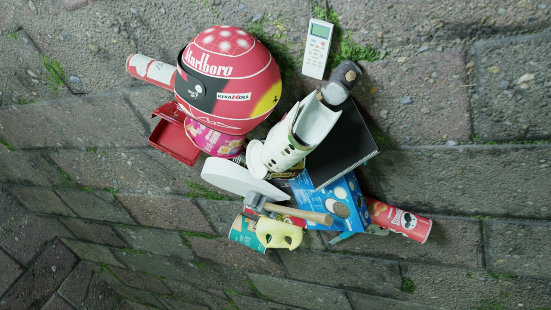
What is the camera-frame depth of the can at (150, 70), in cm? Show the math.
Edges: (126, 61), (175, 79)
True span across the line of sight ≈ 14.3 cm
Span in pixels = √((175 − 126)² + (79 − 61)²) = 52 px
Focal length ≈ 390 px
Depth = focal length × true span / span in pixels = 390 × 14.3 / 52 = 107.2 cm
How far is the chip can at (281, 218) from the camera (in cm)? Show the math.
Edges: (243, 208), (306, 224)
True span across the line of sight ≈ 21.5 cm
Span in pixels = √((306 − 243)² + (224 − 208)²) = 65 px
Depth = focal length × true span / span in pixels = 390 × 21.5 / 65 = 129.0 cm
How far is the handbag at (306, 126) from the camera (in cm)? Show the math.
Edges: (326, 106), (267, 169)
True span across the line of sight ≈ 19.2 cm
Span in pixels = √((326 − 267)² + (169 − 106)²) = 86 px
Depth = focal length × true span / span in pixels = 390 × 19.2 / 86 = 87.1 cm
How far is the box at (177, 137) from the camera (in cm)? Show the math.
Edges: (163, 104), (192, 166)
True span across the line of sight ≈ 20.3 cm
Span in pixels = √((192 − 163)² + (166 − 104)²) = 68 px
Depth = focal length × true span / span in pixels = 390 × 20.3 / 68 = 116.4 cm
